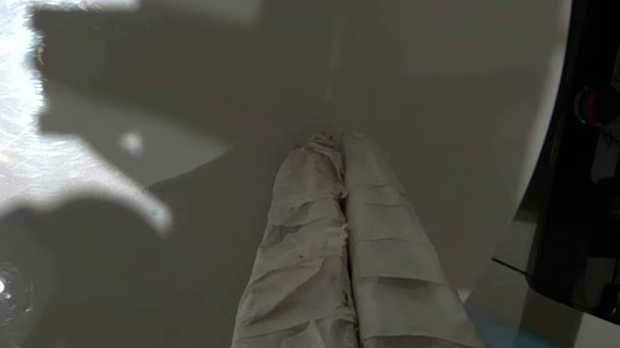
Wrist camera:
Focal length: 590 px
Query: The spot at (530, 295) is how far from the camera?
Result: About 43.1 cm
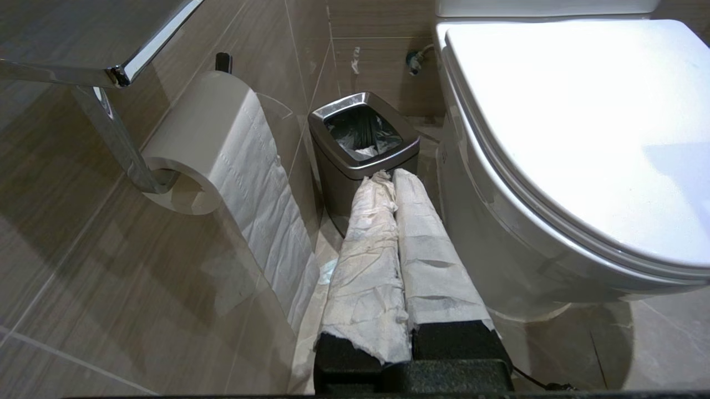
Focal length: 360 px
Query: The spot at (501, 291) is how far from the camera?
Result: About 72.3 cm
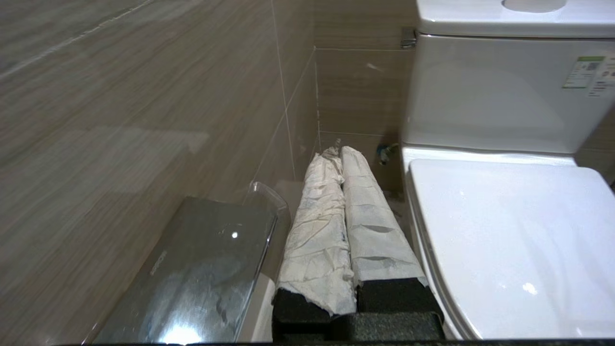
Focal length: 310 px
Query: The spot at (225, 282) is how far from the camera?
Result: About 27.3 cm
